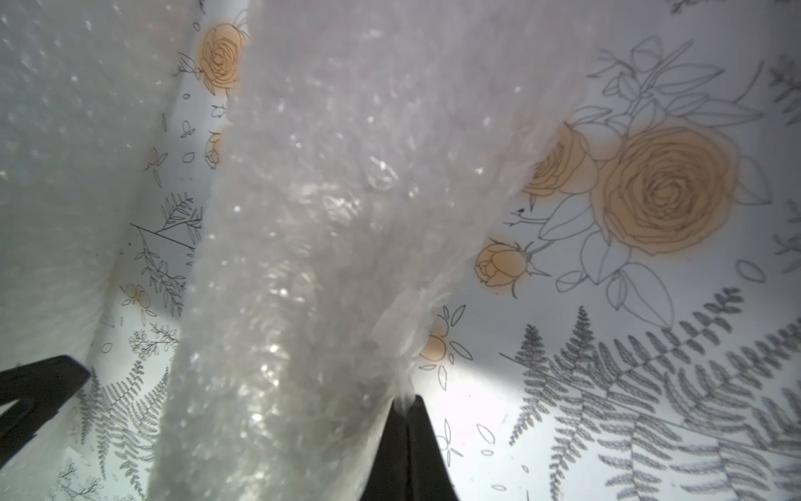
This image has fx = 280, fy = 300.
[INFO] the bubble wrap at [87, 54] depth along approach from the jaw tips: 0.058 metres
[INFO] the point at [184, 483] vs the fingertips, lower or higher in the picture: lower
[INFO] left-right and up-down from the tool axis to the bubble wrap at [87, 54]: 0.117 metres to the left and 0.102 metres up
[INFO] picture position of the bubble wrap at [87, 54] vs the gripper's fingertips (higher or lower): higher
